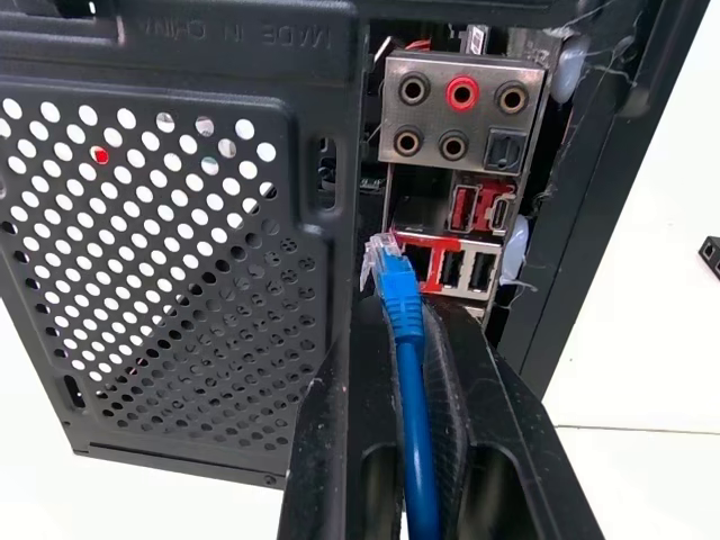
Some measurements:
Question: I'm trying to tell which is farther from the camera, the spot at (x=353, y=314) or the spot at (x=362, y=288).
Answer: The spot at (x=362, y=288)

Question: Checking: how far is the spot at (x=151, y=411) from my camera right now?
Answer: 0.18m

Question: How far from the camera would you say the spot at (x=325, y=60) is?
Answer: 0.10m

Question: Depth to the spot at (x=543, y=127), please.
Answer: 0.11m

